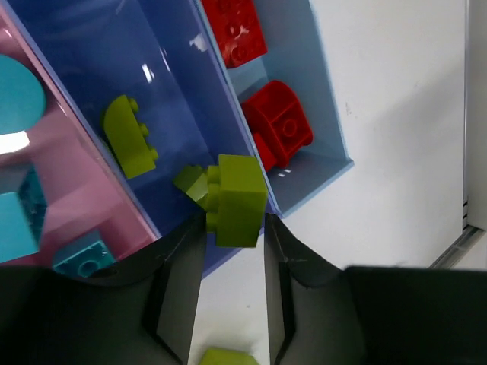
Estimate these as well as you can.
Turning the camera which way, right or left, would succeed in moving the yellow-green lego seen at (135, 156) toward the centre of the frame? left
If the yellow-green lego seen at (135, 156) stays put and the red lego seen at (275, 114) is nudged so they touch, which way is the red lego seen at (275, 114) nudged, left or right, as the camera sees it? left
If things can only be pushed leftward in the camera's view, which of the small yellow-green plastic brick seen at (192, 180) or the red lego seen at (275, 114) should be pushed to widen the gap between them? the small yellow-green plastic brick
